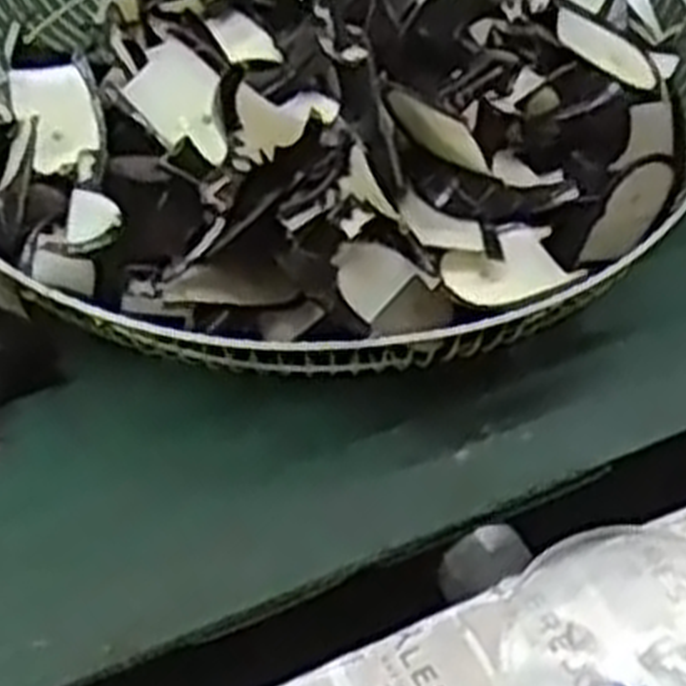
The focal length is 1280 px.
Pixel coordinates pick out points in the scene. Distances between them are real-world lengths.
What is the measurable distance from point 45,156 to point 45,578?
0.736 feet

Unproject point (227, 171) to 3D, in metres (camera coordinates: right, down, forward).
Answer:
(-0.049, -0.074, 0.555)

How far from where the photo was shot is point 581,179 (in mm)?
634

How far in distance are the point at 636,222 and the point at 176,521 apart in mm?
260

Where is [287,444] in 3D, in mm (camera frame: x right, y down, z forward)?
(-26, 49, 620)

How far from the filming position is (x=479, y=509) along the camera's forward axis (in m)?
0.58

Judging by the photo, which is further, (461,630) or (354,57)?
(354,57)

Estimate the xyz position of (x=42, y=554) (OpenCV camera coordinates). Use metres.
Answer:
(-0.131, 0.093, 0.570)

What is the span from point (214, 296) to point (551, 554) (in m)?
0.19

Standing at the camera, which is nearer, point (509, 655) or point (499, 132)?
point (509, 655)

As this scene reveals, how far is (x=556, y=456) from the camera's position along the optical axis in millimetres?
604

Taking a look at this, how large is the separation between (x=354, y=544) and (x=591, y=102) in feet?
0.82

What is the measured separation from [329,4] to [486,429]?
24.5 cm

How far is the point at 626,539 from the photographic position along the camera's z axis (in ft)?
1.81

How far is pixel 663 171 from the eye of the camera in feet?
1.97

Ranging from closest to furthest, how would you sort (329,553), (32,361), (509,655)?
(509,655), (329,553), (32,361)

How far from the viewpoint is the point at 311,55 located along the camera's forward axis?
0.63m

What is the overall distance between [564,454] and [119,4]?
0.40 meters

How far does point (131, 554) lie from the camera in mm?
573

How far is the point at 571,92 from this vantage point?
650 millimetres

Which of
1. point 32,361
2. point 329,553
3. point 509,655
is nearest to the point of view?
point 509,655

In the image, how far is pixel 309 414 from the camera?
629mm

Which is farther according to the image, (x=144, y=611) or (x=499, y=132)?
(x=499, y=132)
